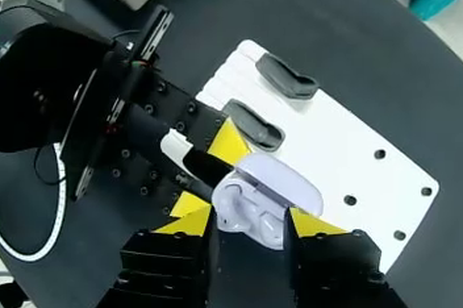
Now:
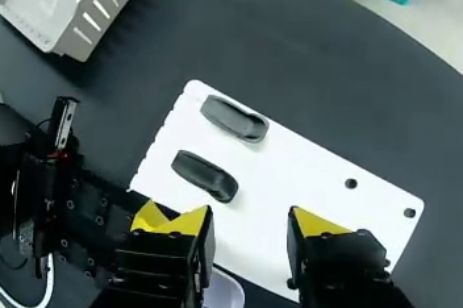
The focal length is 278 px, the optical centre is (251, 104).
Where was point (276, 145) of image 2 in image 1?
[318, 109]
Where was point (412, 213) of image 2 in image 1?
[428, 192]
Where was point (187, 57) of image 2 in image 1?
[241, 20]
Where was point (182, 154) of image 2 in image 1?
[233, 103]
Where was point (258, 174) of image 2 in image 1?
[300, 132]
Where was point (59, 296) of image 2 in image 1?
[65, 245]
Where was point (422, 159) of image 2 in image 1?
[441, 146]
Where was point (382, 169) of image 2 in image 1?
[407, 147]
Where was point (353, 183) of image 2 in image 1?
[381, 154]
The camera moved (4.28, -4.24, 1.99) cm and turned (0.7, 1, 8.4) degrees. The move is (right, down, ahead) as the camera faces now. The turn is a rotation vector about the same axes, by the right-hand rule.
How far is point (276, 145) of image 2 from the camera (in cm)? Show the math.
Match in image 1: (318, 109)
Lens distortion: small
With the camera's turn undone = (318, 109) rotated by (-0.7, -1, -8.4) degrees = (313, 103)
Disparity in y = 103 − 145 = -42 px
Pixels from centre = 103 − 104 = -1 px
Depth = (focal length × move down − pixels from centre × move ahead) ÷ disparity = (278 × (-4.24) − (-1) × 1.99) ÷ (-42) = (-1178.72 − (-1.99)) ÷ (-42) = -1176.73 ÷ (-42) = 28.0 cm
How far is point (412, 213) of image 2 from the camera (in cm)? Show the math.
Match in image 1: (428, 192)
Lens distortion: too large to triangulate
Estimated depth ≈ 24.7 cm
